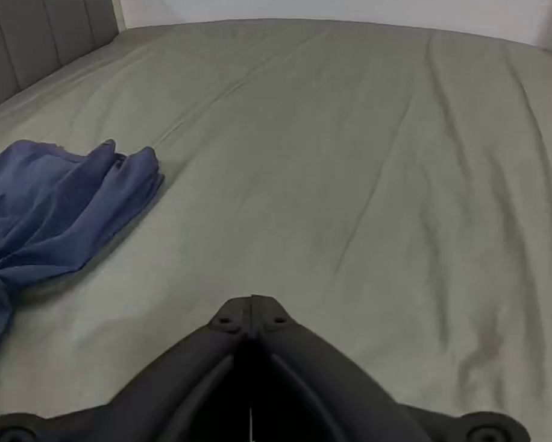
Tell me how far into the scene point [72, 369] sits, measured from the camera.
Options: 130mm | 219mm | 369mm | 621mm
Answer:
219mm
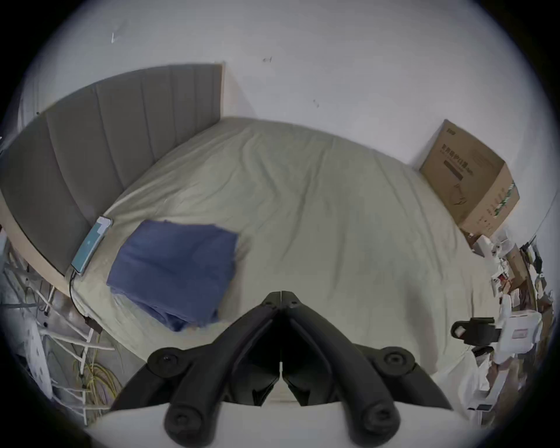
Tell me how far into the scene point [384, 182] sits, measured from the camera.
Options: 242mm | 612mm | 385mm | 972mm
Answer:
612mm
